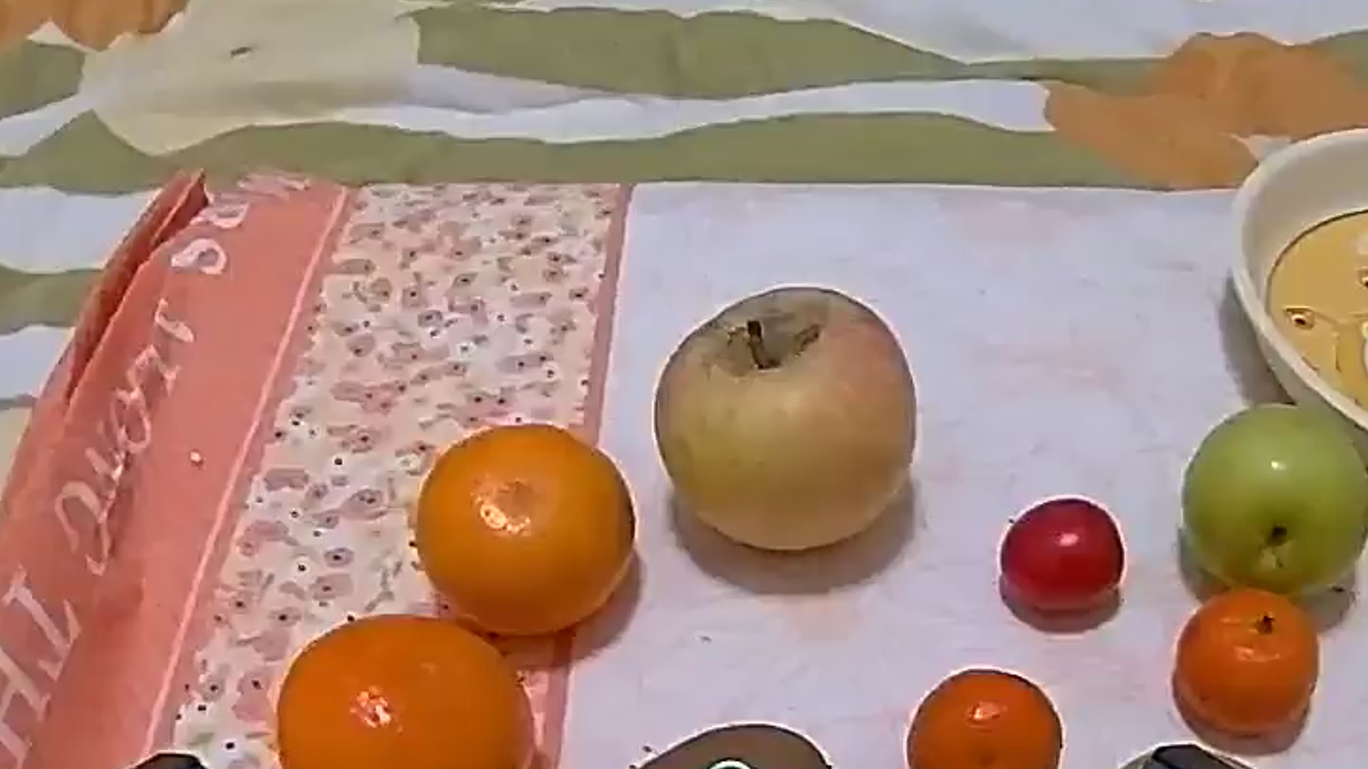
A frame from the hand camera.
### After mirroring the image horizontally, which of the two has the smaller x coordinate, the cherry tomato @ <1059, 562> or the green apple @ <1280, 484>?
the green apple

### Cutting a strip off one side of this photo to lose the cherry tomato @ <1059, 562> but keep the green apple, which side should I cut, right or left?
left

